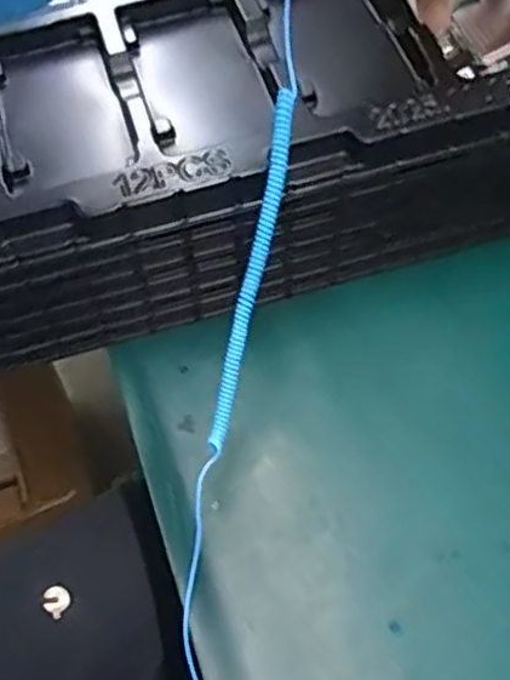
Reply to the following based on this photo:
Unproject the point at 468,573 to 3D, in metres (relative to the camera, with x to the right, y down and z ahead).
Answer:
(0.111, 0.122, 0.405)

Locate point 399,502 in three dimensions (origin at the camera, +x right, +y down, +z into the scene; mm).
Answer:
(80, 90, 430)

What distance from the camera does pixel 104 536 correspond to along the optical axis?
552mm

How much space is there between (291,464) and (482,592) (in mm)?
121

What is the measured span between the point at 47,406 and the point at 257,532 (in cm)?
69.9

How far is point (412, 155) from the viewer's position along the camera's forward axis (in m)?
0.428

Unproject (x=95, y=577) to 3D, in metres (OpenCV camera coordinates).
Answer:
(-0.115, 0.170, 0.542)

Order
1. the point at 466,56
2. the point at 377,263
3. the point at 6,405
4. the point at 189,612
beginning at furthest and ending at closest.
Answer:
the point at 6,405 > the point at 377,263 > the point at 466,56 > the point at 189,612

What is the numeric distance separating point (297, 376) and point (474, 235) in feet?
0.493

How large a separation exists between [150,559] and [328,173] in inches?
11.97

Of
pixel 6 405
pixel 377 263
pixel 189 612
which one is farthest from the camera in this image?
pixel 6 405

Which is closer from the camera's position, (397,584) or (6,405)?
(397,584)

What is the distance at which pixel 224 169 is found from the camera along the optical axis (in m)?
0.410

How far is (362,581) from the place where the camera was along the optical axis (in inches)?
16.07

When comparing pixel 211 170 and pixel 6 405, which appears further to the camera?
pixel 6 405

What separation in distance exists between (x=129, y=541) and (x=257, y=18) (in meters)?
0.359

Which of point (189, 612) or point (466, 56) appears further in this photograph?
point (466, 56)

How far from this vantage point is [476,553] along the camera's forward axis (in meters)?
0.410

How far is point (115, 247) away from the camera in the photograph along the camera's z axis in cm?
41.5

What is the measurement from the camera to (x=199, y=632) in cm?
39.7

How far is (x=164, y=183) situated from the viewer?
403mm

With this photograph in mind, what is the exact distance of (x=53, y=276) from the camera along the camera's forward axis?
0.419m

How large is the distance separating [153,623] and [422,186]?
343 mm
